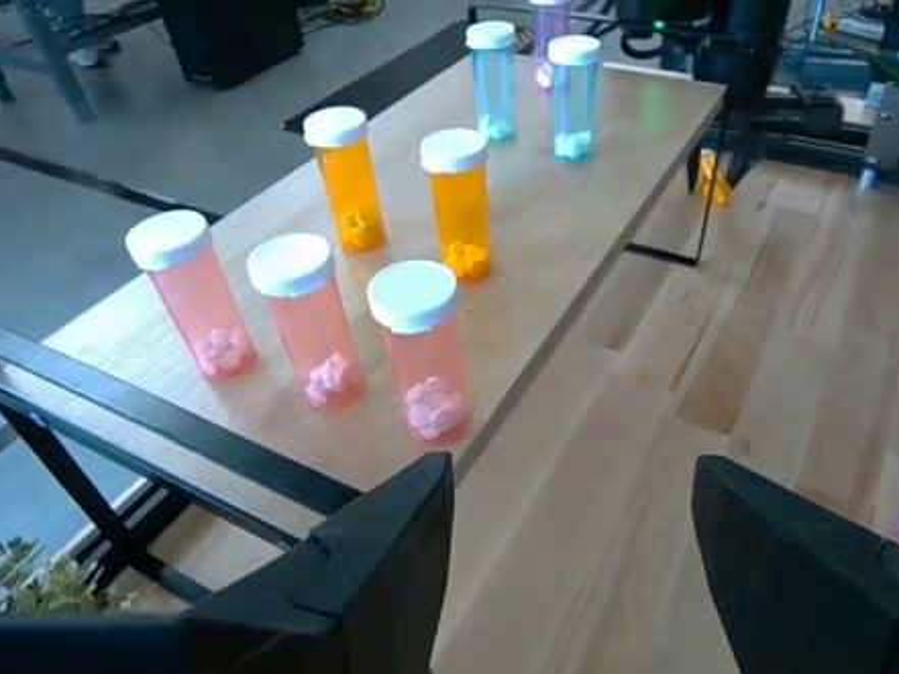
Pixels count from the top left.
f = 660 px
In an unaltered print of this photo, which half, right or left, should you tell a friend to check for the pink bottle at (292,263)?
[a] right
[b] left
Answer:
b
Treating the image as a 2D array with row 0 at the bottom, is the small orange plastic medicine bottle at (339,123) in a higher-numbered row than the pink bottle at (292,263)?
[a] no
[b] yes
Answer:
b
